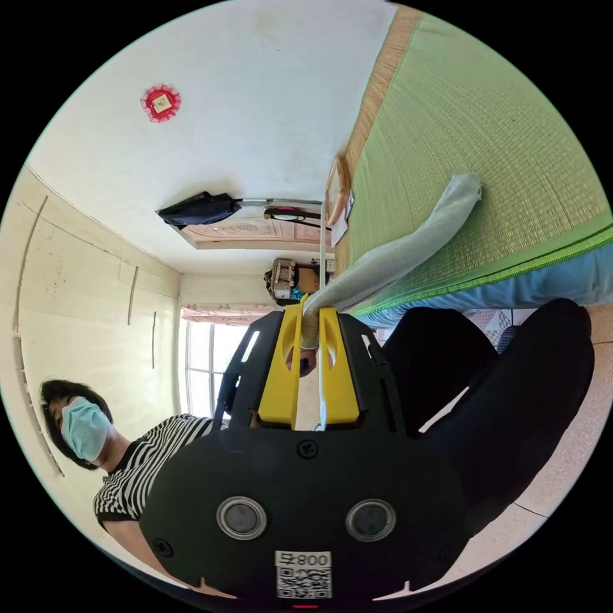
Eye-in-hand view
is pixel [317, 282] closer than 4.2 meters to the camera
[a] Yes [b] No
a
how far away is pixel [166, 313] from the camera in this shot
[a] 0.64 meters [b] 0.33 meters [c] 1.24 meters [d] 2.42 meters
d
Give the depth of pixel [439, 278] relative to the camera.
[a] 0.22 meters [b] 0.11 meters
a
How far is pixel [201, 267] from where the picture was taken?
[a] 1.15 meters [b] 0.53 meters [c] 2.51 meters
c
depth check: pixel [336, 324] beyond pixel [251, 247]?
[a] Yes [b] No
b
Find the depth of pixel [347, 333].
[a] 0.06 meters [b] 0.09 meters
b
